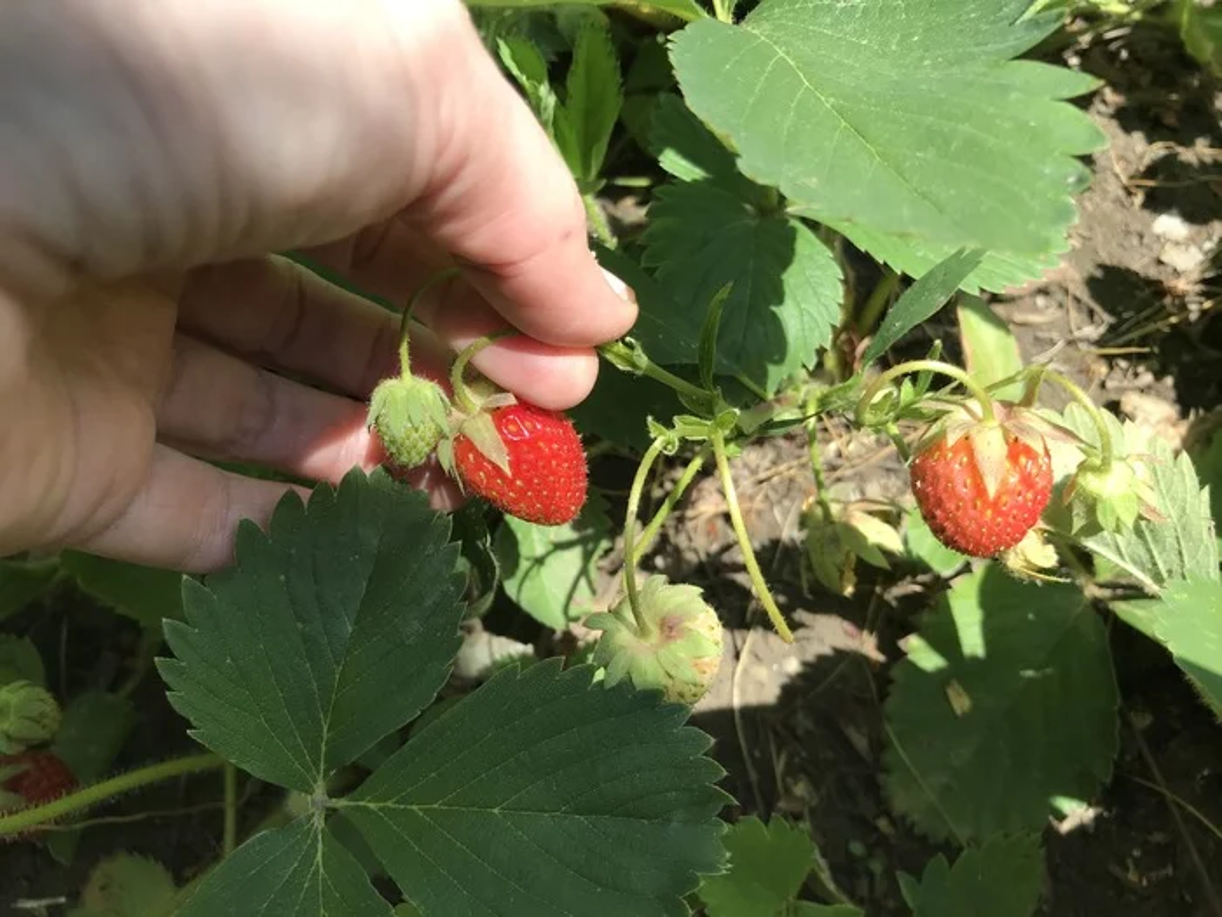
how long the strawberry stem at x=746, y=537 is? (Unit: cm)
4 cm
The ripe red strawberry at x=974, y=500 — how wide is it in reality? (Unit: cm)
2 cm
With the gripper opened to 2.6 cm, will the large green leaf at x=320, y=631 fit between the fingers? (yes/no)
no
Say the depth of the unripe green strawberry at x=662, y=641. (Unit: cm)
31 cm
